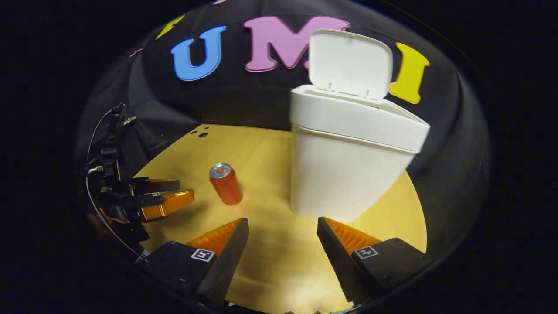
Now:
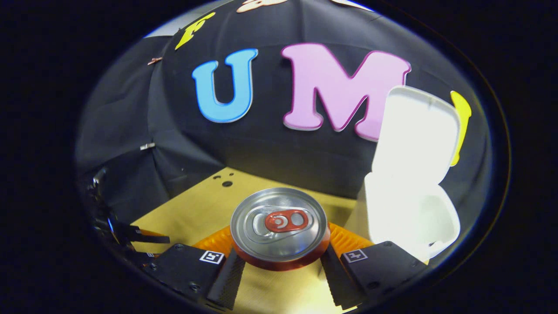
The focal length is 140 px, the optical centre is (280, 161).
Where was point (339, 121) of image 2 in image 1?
[289, 61]
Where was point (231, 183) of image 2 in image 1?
[206, 134]
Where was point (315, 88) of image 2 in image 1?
[269, 43]
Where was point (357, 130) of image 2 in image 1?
[305, 66]
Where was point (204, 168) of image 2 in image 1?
[182, 129]
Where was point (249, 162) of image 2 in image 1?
[220, 113]
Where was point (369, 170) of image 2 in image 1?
hidden
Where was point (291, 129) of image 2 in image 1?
[252, 72]
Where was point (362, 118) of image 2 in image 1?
[309, 59]
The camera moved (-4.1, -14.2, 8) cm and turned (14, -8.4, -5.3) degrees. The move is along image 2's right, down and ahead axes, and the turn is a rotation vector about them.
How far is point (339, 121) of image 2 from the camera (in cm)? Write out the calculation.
In image 1: (289, 61)
Lens distortion: too large to triangulate
Depth by eye ≈ 34.0 cm
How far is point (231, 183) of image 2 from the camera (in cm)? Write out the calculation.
In image 1: (206, 134)
Lens distortion: too large to triangulate
Depth by eye ≈ 64.9 cm
